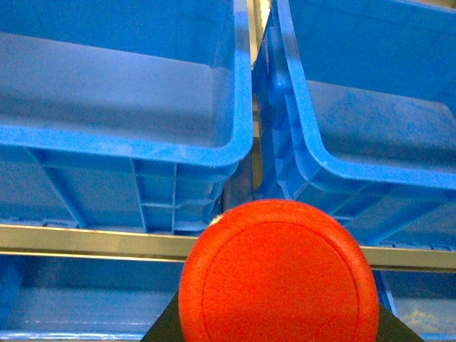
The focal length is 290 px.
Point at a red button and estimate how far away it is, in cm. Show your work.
Position in the image: (278, 275)
Edge pixels: (182, 270), (371, 270)
Size in pixels = 371 - 182 = 189 px
Physical size ≈ 4.2 cm
Depth = focal length · physical size / size in pixels = 290 · 4.2 / 189 = 6.4 cm
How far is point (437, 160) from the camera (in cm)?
47.9
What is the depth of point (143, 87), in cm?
42.4
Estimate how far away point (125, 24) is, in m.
0.41
